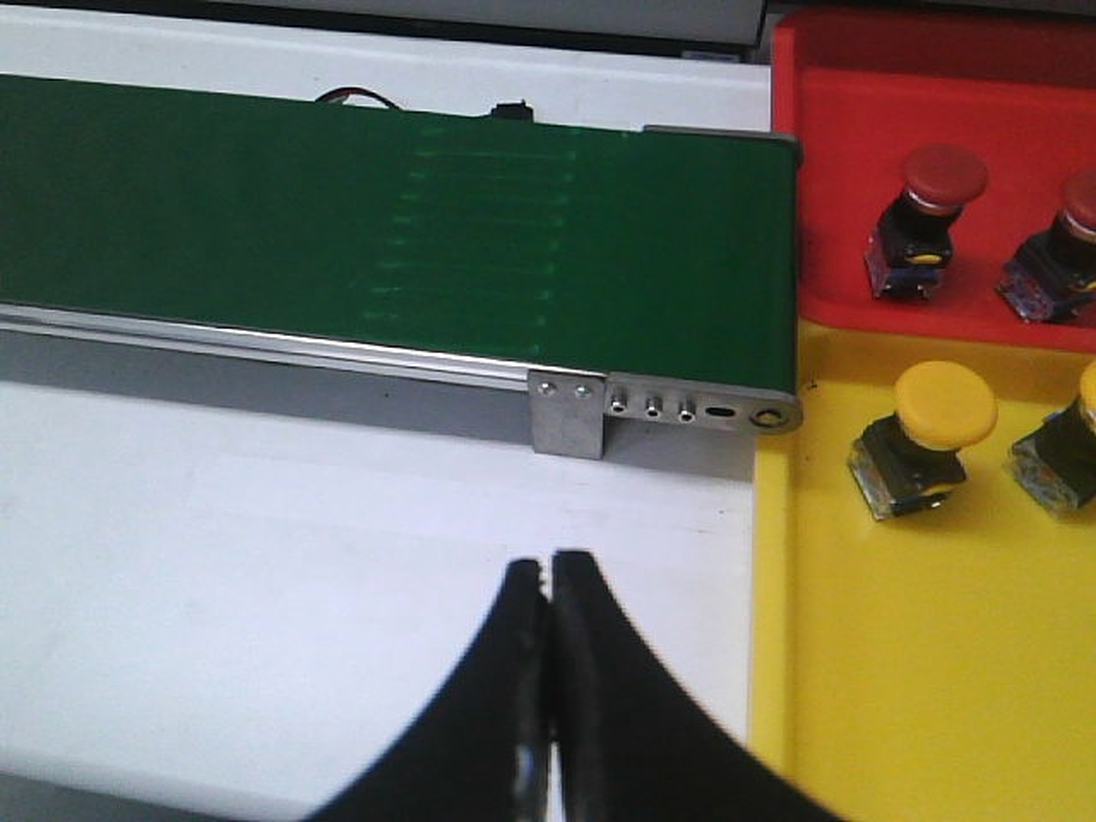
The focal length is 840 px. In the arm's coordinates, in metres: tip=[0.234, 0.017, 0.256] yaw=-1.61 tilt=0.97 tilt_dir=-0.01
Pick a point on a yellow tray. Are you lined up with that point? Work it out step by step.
Yellow tray: at (927, 641)
Going straight down, the gripper lands: below the picture
Gap right in the picture ~ 0.139 m
Gap up in the picture ~ 0.076 m
Picture right, in the arm's axes = (cos(yaw), sin(yaw)) = (cos(-1.61), sin(-1.61)) = (-0.039, -0.999)
Picture up, in the arm's axes = (-sin(yaw), cos(yaw)) = (0.999, -0.039)
Move = gap right * picture right + gap up * picture up = 0.139 * (-0.039, -0.999) + 0.076 * (0.999, -0.039) = (0.071, -0.142) m
Target = tip + move = (0.234, 0.017) + (0.071, -0.142) = (0.305, -0.125) m
Length of the move = sqrt(0.071**2 + (-0.142)**2) = 0.159 m
Lined up (within 0.02 m)? 0.159 >= 0.02, so no
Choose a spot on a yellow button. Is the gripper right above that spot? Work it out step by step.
Yellow button: at (946, 403)
Going straight down, the gripper lands: below the picture
Gap right in the picture ~ 0.141 m
Gap up in the picture ~ 0.141 m
Picture right, in the arm's axes = (cos(yaw), sin(yaw)) = (cos(-1.61), sin(-1.61)) = (-0.039, -0.999)
Picture up, in the arm's axes = (-sin(yaw), cos(yaw)) = (0.999, -0.039)
Move = gap right * picture right + gap up * picture up = 0.141 * (-0.039, -0.999) + 0.141 * (0.999, -0.039) = (0.135, -0.146) m
Target = tip + move = (0.234, 0.017) + (0.135, -0.146) = (0.369, -0.129) m
Length of the move = sqrt(0.135**2 + (-0.146)**2) = 0.199 m
Lined up (within 0.02 m)? 0.199 >= 0.02, so no
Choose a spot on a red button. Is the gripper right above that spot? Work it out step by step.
Red button: at (946, 175)
Going straight down, the gripper lands: below the picture
Gap right in the picture ~ 0.172 m
Gap up in the picture ~ 0.261 m
Picture right, in the arm's axes = (cos(yaw), sin(yaw)) = (cos(-1.61), sin(-1.61)) = (-0.039, -0.999)
Picture up, in the arm's axes = (-sin(yaw), cos(yaw)) = (0.999, -0.039)
Move = gap right * picture right + gap up * picture up = 0.172 * (-0.039, -0.999) + 0.261 * (0.999, -0.039) = (0.254, -0.182) m
Target = tip + move = (0.234, 0.017) + (0.254, -0.182) = (0.488, -0.165) m
Length of the move = sqrt(0.254**2 + (-0.182)**2) = 0.312 m
Lined up (within 0.02 m)? 0.312 >= 0.02, so no
